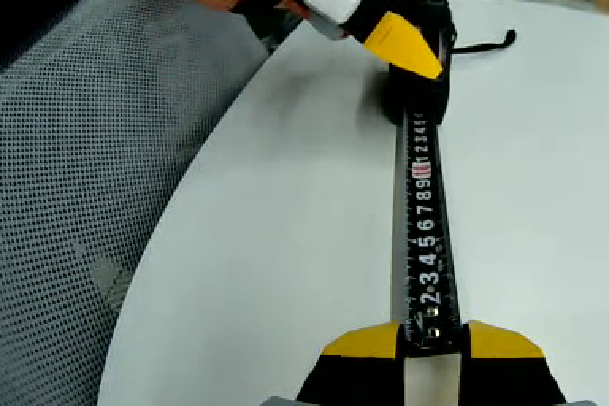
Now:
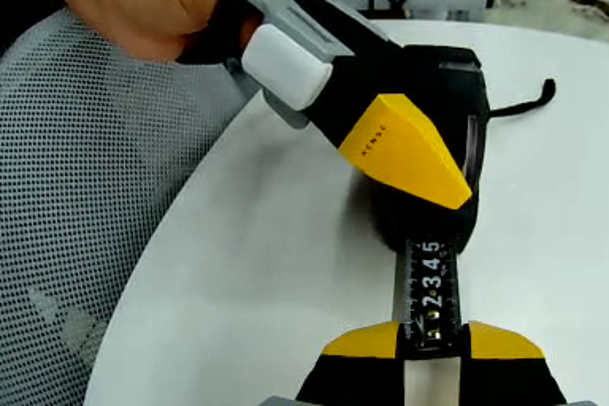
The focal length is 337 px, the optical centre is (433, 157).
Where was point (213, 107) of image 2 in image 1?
[242, 58]
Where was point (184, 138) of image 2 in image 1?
[222, 80]
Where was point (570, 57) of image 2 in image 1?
[540, 20]
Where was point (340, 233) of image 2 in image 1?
[356, 122]
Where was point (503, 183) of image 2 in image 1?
[472, 92]
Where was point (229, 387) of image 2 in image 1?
[276, 218]
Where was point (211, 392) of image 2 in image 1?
[262, 225]
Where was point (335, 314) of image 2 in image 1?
[356, 164]
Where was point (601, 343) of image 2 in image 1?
[549, 183]
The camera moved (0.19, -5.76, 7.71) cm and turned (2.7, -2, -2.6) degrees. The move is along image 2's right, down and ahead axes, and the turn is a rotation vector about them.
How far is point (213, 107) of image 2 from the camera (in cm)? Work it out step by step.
Match in image 1: (242, 58)
Lens distortion: too large to triangulate
Estimated depth ≈ 24.9 cm
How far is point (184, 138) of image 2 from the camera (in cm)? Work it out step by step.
Match in image 1: (222, 80)
Lens distortion: too large to triangulate
Estimated depth ≈ 21.4 cm
